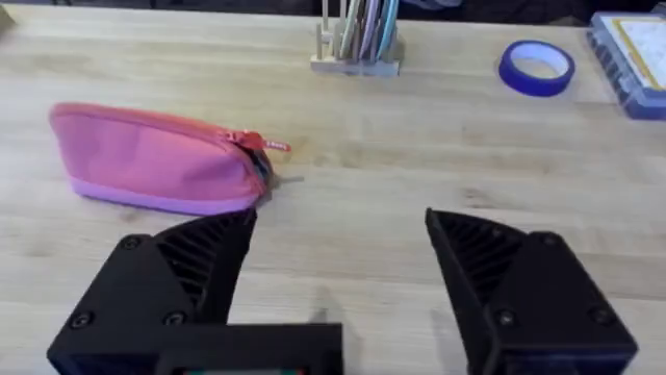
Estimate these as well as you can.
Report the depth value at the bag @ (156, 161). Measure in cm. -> 38.4
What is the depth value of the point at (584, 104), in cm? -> 51.7
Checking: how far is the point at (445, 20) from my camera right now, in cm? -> 203.6
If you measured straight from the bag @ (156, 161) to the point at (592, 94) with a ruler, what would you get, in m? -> 0.566
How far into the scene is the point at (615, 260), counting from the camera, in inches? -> 15.3
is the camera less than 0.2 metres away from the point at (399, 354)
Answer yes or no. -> no
